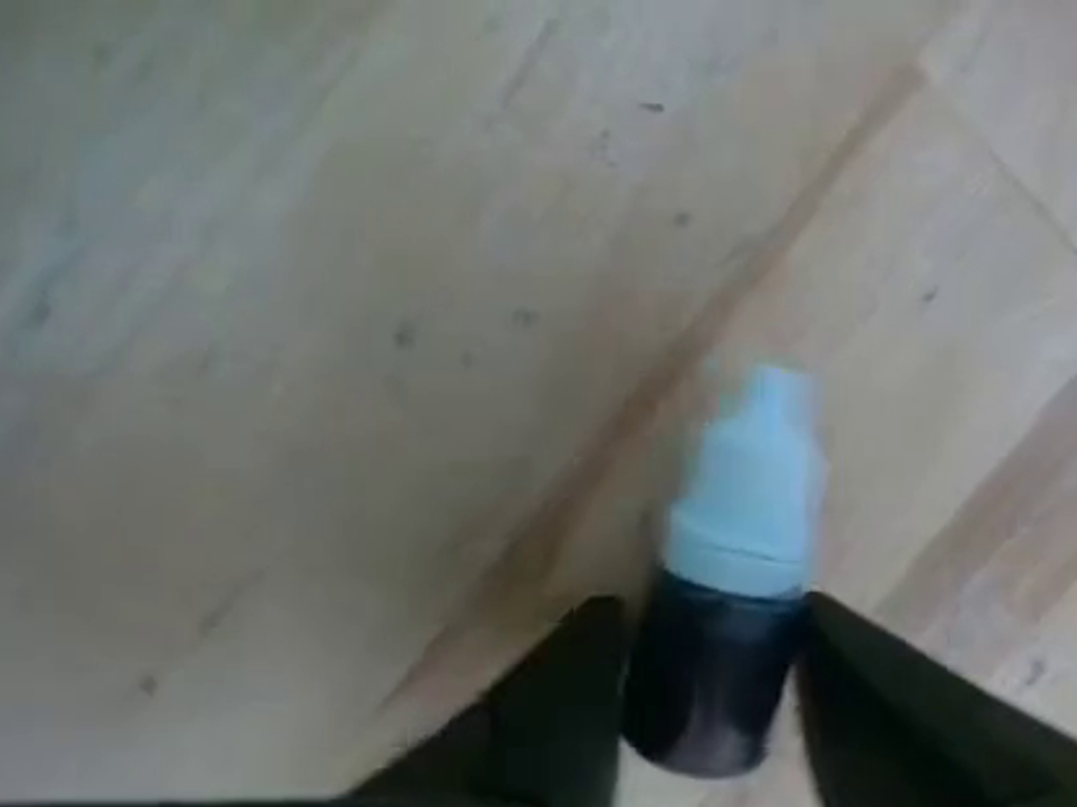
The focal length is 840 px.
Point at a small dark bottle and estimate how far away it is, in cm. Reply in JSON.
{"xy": [722, 626], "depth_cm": 8.6}
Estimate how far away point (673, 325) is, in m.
0.082
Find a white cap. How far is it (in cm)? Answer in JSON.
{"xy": [746, 509], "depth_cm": 8.4}
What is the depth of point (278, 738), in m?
0.083
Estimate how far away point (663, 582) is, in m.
0.088
